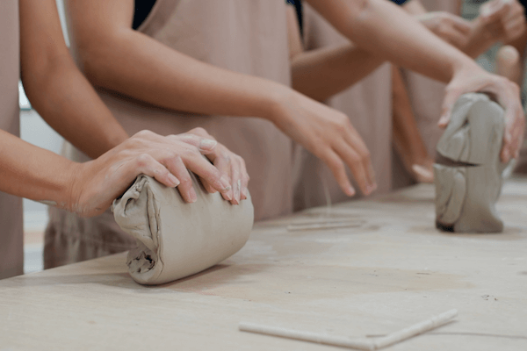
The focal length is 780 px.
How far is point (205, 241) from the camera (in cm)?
81.2
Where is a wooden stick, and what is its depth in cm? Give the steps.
Location: (415, 329)
Edge pixels: (375, 346), (457, 312)
Span in the image = √((457 − 375)² + (346 − 312)²) = 89 px
Actual span ≈ 7.5 cm
Distance from the camera = focal length × actual span / span in the image = 780 × 7.5 / 89 = 65.7 cm
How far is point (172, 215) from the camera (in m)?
0.768
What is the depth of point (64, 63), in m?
0.985
